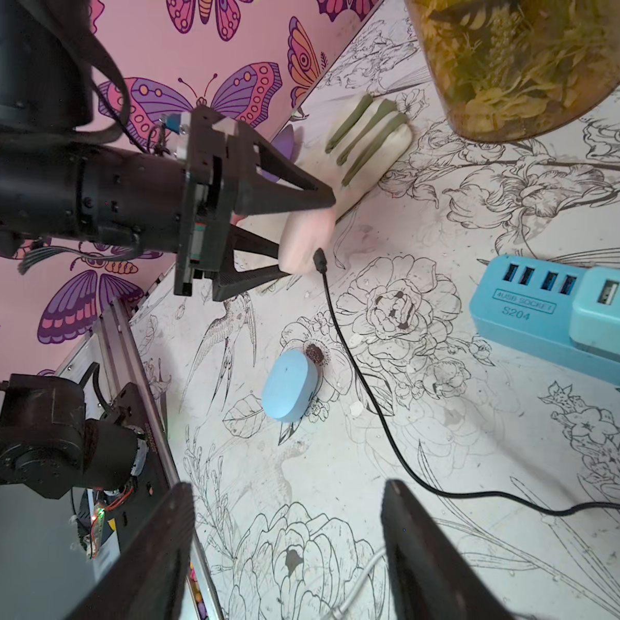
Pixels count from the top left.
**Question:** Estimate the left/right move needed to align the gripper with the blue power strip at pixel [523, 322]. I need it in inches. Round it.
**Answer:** 6 right

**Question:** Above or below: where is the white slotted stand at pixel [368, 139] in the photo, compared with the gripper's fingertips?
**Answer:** Above

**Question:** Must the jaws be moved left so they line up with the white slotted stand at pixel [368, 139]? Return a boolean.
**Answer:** False

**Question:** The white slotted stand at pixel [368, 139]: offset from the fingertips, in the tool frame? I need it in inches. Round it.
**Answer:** 4 right; 3 up; 15 forward

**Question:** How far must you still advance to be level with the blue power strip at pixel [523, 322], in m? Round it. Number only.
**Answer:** 0.13

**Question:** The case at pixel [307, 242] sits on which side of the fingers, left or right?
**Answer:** right

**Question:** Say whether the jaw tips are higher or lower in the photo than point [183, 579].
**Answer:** Higher

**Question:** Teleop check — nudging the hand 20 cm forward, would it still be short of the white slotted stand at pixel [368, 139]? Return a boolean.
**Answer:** True

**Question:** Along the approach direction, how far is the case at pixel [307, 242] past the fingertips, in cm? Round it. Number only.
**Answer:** 17

